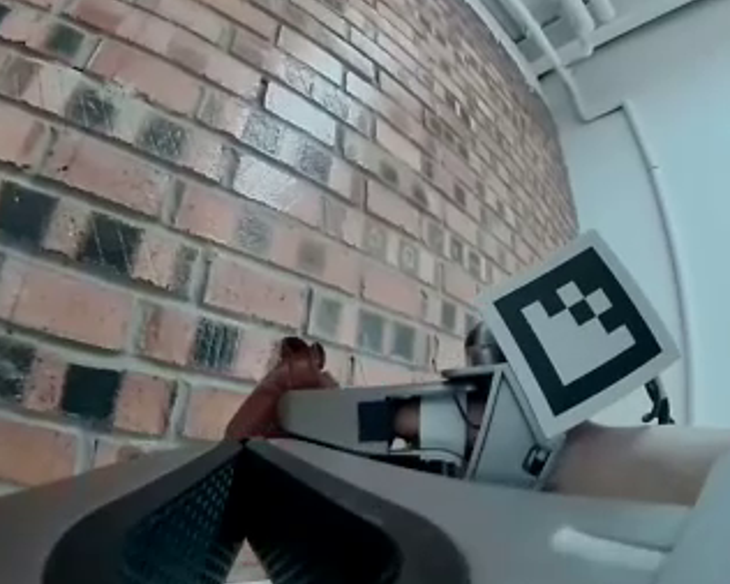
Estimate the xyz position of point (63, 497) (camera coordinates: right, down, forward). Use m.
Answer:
(-0.064, 0.050, 0.053)

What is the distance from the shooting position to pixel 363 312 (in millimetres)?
440

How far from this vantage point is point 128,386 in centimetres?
22.8

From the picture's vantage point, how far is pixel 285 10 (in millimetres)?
422

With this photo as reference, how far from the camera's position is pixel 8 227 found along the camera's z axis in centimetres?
16.6

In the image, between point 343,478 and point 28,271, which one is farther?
point 28,271

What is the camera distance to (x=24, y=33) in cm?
16.8

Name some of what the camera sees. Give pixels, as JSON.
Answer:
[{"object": "cloth", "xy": [282, 384]}]

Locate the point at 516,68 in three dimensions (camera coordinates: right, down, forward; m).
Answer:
(0.705, -0.922, 1.390)

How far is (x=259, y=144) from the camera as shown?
0.35 m

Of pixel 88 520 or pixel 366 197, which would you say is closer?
pixel 88 520

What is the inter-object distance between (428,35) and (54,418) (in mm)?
1007

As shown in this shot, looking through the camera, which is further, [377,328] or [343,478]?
[377,328]

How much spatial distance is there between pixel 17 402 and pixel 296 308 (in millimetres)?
275

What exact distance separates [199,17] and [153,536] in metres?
0.48

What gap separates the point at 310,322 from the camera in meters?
0.38

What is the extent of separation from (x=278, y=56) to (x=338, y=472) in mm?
479

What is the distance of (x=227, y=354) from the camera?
0.30 m
